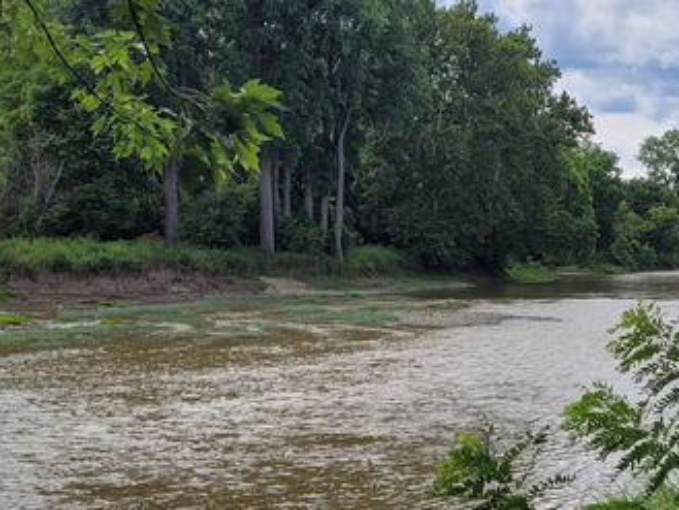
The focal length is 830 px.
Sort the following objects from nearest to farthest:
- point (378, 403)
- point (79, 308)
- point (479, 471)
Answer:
point (479, 471)
point (378, 403)
point (79, 308)

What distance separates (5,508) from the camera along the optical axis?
6.29 metres

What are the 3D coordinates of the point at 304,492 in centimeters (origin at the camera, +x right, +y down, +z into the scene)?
(-25, 180, 643)

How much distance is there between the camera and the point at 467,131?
44.3 metres

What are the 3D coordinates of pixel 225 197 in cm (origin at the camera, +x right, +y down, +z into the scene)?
(-493, -257, 3804)

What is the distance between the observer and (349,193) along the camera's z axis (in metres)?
48.5

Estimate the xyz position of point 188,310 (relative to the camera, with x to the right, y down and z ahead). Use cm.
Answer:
(-433, 163, 2530)

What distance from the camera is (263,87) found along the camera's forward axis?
1.99 metres

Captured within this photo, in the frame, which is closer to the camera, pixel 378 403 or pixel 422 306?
pixel 378 403

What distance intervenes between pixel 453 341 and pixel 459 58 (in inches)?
1239

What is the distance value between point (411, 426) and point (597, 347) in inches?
306

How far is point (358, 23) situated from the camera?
35.5m

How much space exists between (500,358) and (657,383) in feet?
36.6

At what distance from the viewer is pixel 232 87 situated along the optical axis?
80.3 inches

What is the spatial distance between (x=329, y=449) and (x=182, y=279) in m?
24.7

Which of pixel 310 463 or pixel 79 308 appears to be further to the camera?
pixel 79 308

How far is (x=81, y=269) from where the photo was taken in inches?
1157

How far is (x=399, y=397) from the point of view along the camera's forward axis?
10.5 meters

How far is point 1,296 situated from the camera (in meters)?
2.48

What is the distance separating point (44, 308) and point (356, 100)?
55.8 ft

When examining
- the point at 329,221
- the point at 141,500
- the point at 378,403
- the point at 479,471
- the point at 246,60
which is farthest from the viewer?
the point at 329,221

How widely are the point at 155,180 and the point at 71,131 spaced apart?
5.64m

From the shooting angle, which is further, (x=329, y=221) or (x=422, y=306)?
(x=329, y=221)
